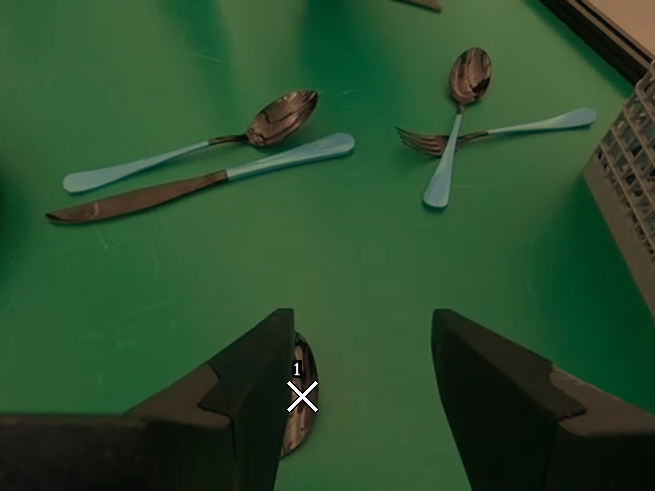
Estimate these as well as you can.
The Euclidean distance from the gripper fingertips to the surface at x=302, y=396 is 14.0 cm.
